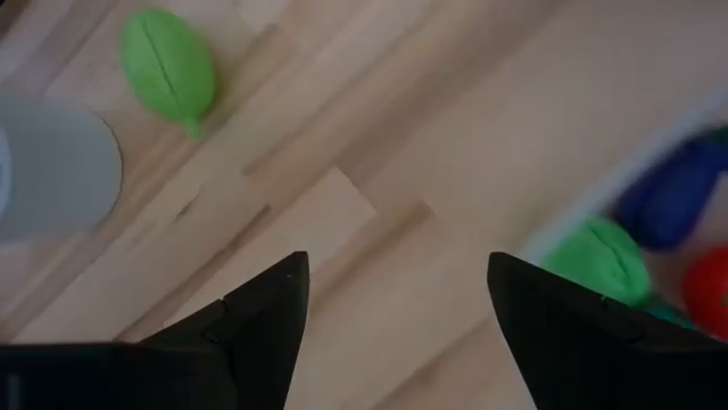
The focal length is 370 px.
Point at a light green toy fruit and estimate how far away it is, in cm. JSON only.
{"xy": [165, 56], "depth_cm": 20.4}
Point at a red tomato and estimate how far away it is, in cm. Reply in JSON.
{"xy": [706, 277], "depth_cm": 18.1}
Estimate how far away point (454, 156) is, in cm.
22.6
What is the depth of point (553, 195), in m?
0.219
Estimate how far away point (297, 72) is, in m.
0.236
